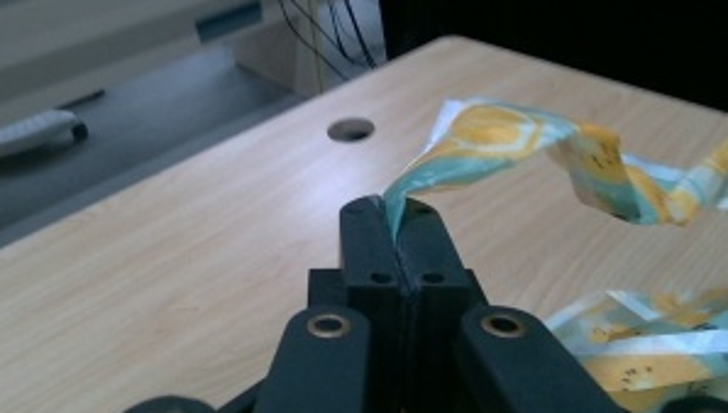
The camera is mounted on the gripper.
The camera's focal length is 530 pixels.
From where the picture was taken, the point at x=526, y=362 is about 6.5 cm away.
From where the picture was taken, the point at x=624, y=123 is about 51.7 cm away.
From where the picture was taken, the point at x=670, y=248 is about 38.6 cm away.
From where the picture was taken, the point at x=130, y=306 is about 38.2 cm away.
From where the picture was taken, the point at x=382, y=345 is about 8.2 cm away.
